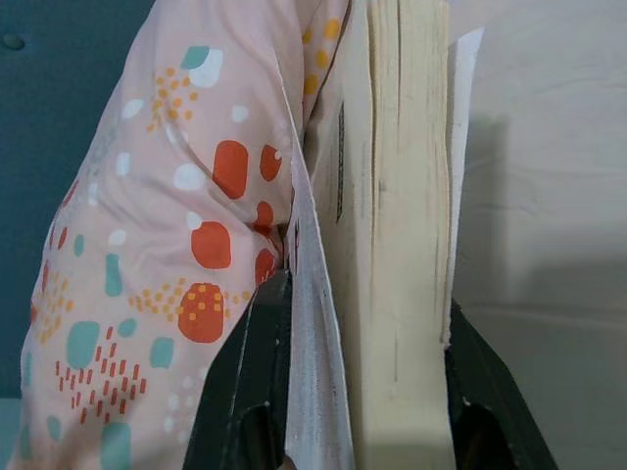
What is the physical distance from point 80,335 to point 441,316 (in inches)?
10.68

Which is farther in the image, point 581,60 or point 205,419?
point 581,60

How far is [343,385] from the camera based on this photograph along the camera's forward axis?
0.072m

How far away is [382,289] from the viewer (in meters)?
0.073

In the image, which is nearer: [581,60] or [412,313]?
[412,313]

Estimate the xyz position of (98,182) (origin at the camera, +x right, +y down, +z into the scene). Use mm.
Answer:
(-165, -36, 306)

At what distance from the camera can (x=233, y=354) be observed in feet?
0.247

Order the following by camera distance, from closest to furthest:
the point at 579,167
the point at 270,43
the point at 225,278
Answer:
the point at 579,167, the point at 225,278, the point at 270,43

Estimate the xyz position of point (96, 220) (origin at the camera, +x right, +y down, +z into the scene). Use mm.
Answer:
(-158, -7, 290)

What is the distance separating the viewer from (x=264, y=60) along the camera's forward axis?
30.4cm

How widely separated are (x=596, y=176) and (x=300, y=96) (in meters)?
0.234

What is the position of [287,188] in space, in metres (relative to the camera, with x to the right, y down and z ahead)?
(-0.020, -0.032, 0.310)

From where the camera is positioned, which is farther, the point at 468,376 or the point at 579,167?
the point at 579,167

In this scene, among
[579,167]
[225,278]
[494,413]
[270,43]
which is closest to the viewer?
[494,413]

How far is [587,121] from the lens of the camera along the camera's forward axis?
0.473ft

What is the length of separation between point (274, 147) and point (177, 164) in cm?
7.2

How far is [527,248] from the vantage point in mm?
145

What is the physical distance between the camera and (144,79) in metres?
0.338

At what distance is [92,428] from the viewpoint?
24.4cm

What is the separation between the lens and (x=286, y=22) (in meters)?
0.319

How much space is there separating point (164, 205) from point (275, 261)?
0.268ft

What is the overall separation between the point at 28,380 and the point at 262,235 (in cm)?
19.5

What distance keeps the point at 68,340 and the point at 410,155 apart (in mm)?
282
